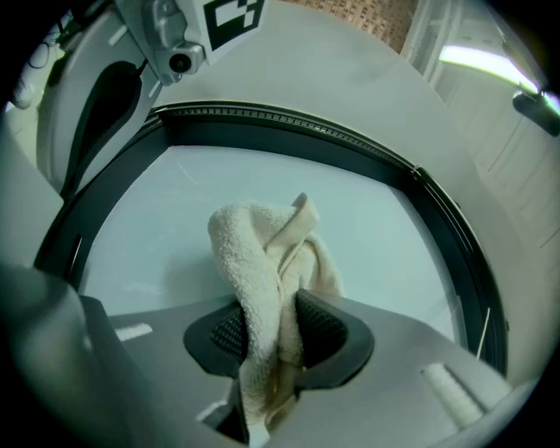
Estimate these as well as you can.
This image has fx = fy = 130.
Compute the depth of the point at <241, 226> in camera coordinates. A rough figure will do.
0.09 meters
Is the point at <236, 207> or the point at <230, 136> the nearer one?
the point at <236, 207>
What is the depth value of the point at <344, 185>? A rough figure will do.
0.28 meters
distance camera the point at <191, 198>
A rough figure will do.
0.16 meters
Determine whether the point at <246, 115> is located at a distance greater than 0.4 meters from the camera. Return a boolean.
false
